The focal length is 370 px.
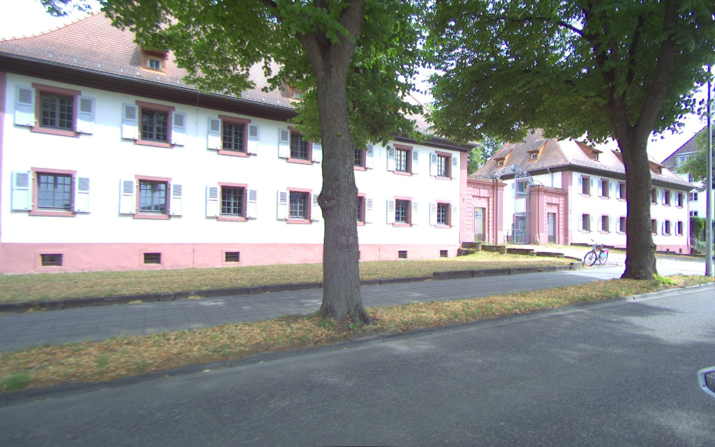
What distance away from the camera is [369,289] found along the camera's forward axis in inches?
345

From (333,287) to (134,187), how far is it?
1311 centimetres

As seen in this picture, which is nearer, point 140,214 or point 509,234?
point 140,214

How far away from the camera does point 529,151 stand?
33.6m

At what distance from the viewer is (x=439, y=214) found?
25027 millimetres

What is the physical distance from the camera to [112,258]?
14.4 meters

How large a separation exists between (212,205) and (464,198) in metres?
15.9

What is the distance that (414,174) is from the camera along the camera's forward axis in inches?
875

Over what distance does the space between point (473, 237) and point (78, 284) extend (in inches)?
813

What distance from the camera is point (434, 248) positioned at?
901 inches

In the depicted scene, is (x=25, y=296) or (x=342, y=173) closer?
(x=342, y=173)

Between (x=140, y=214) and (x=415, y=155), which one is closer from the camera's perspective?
(x=140, y=214)

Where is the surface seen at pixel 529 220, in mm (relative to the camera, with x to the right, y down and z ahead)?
(13238, -403, 28615)

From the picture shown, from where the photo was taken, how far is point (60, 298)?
6.73 meters

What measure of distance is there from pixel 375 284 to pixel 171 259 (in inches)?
402

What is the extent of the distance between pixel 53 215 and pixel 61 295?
9.10 m

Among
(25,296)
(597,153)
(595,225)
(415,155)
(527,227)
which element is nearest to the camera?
(25,296)

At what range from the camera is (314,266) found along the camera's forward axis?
13.0 m

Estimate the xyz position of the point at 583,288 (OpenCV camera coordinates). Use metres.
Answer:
(5.44, 1.46, 8.94)

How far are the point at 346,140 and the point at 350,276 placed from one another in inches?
80.8

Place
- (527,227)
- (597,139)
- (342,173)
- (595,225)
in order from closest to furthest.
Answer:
(342,173) < (597,139) < (527,227) < (595,225)

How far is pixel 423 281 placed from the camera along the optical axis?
33.4 ft

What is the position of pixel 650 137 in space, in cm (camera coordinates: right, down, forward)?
(889, -261, 1121)
